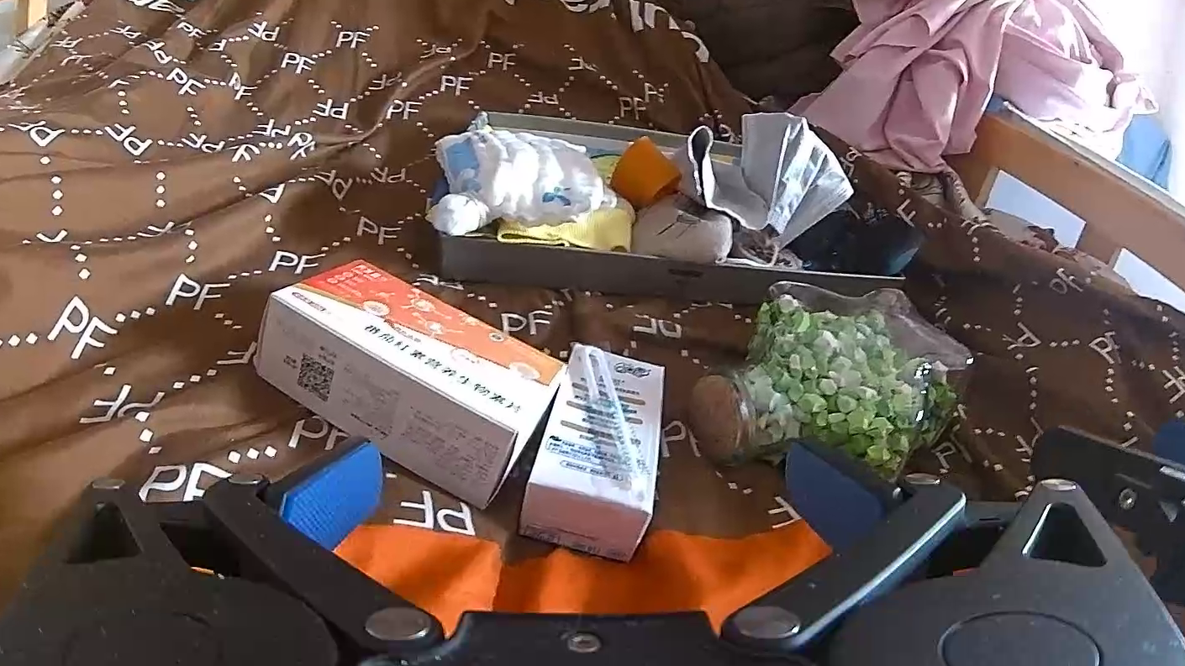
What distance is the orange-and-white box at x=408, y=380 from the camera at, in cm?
Maybe 25.2 centimeters.
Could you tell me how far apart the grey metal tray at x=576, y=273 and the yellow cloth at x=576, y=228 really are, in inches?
It comes to 1.3 inches.
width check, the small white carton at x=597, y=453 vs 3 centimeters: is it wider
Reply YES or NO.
YES
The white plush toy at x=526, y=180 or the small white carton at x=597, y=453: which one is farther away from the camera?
The white plush toy is more distant.
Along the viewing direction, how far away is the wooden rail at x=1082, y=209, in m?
Around 0.495 meters.
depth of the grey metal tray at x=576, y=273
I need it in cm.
Depth: 43.1 centimeters.
